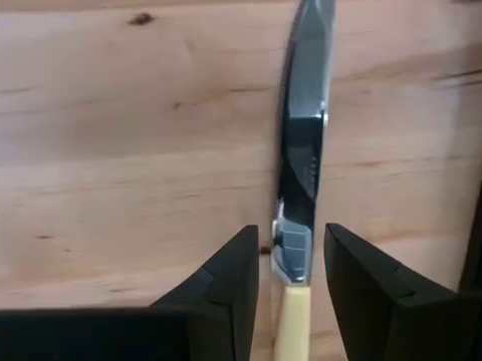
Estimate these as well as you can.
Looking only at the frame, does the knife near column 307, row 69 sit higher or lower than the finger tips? In the frame, the knife near column 307, row 69 appears higher than the finger tips.
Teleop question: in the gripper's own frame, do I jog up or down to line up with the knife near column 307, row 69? Shift up.
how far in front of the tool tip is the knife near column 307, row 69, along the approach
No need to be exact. 1 centimeter in the pointing direction.
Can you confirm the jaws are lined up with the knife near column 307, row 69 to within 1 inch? No
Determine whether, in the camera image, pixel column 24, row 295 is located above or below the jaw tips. Pixel column 24, row 295 appears below the jaw tips in the camera image.
